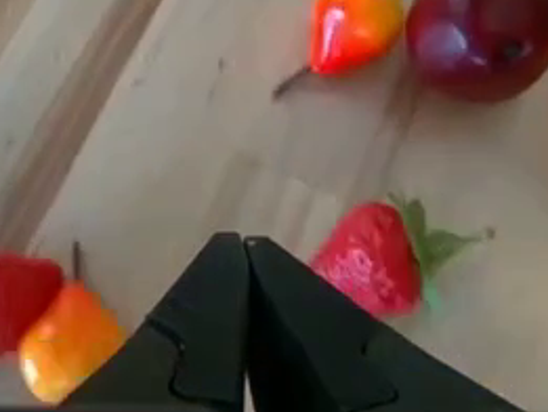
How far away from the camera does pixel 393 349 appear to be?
0.071m

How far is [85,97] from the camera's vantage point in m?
0.230

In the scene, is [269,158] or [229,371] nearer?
[229,371]

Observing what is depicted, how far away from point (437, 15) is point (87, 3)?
0.402 feet

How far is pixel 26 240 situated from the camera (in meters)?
0.216

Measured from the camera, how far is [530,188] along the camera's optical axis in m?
0.234

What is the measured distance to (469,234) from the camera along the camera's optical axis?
0.229 meters

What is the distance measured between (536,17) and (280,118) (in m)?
0.083

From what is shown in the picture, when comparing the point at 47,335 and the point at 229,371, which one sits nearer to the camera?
the point at 229,371

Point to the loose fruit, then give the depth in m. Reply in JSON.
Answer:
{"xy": [378, 253], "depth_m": 0.194}

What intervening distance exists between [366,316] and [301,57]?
17.4cm

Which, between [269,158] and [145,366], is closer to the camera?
[145,366]

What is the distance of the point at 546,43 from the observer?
0.207 m

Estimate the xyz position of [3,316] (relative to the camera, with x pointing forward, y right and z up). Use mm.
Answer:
(184, -76, -31)

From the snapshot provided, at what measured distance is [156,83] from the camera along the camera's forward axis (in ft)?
0.768

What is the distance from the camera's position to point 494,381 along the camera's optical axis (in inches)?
8.55

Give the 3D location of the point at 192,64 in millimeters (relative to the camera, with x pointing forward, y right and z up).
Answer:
(237, -29, 50)

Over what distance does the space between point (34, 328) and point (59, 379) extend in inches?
0.64
